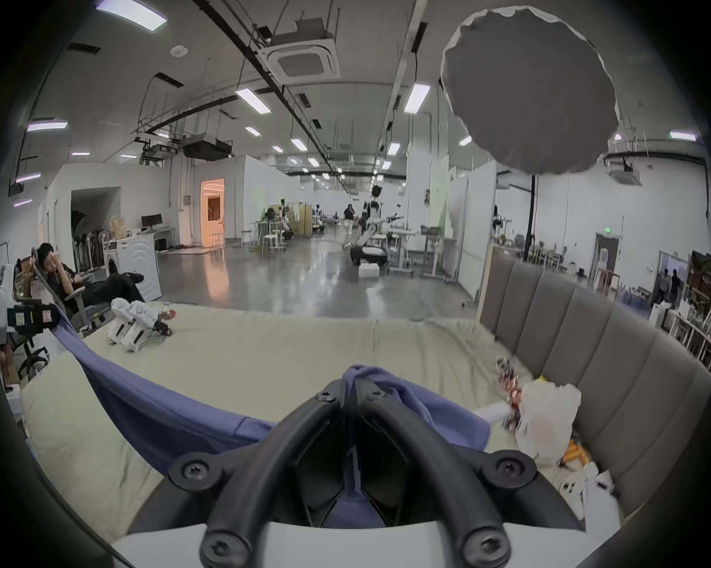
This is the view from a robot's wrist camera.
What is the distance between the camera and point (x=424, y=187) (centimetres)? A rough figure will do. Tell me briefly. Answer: 522 centimetres or so.
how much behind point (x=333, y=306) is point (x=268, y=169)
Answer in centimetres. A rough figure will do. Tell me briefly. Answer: Point (x=268, y=169) is farther by 445 centimetres.
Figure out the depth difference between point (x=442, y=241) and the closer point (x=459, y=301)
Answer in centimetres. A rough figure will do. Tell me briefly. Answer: by 121 centimetres
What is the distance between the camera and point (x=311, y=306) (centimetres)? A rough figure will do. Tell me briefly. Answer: It's roughly 235 centimetres from the lens.
